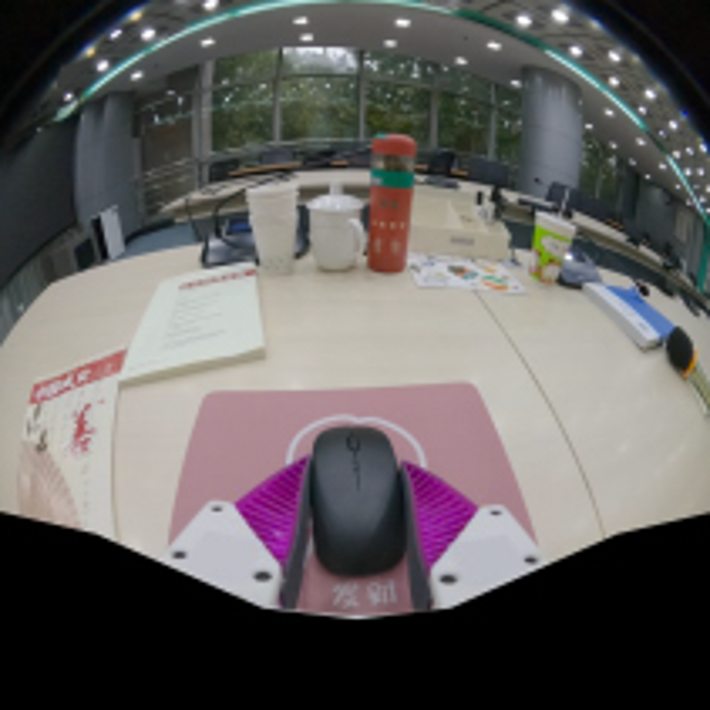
Out of the point at x=143, y=526 and the point at x=432, y=378, which one is the farther away?
Answer: the point at x=432, y=378
The point at x=163, y=230 is how far from the camera (centimeters)?
Answer: approx. 353.3 cm
If you measured straight from the point at x=566, y=213 to the point at x=482, y=449 with a ruler, what would you get (centimeters)?
Answer: approx. 203.2 cm
Who's farther from the camera here, the point at x=482, y=449 or the point at x=143, y=243?
Answer: the point at x=143, y=243
